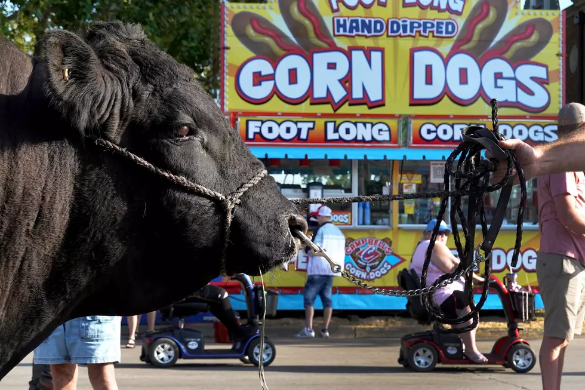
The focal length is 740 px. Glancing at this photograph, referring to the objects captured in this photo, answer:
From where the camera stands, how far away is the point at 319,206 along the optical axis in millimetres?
12469

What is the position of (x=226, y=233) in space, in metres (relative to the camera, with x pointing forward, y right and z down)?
(2.50, -0.22, 0.13)

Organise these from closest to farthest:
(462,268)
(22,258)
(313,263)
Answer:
1. (22,258)
2. (462,268)
3. (313,263)

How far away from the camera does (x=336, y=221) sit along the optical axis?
1268 cm

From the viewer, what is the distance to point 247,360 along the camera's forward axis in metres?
9.29

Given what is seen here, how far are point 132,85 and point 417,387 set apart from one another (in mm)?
6009

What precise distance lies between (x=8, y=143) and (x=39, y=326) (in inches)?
23.0

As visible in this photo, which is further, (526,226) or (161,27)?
(161,27)

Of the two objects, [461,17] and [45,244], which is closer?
[45,244]

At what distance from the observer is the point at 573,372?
840 centimetres

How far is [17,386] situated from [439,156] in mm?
7836

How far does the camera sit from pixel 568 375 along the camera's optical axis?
8148mm

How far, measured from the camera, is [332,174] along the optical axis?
42.5 ft

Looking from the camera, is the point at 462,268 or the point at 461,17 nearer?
the point at 462,268

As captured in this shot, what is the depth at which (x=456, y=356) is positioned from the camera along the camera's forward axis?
8.58 m

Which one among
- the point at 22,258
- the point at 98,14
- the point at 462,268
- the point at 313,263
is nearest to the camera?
the point at 22,258

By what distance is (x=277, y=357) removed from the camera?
976 cm

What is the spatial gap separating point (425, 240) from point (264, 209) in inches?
273

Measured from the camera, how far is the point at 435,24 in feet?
42.6

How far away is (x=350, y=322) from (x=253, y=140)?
356 cm

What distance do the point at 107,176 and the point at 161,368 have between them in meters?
7.05

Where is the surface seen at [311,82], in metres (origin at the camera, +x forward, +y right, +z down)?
(12.70, 0.32, -1.93)

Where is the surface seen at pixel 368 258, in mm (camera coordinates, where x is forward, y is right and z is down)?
(12641, 1301, 1092)
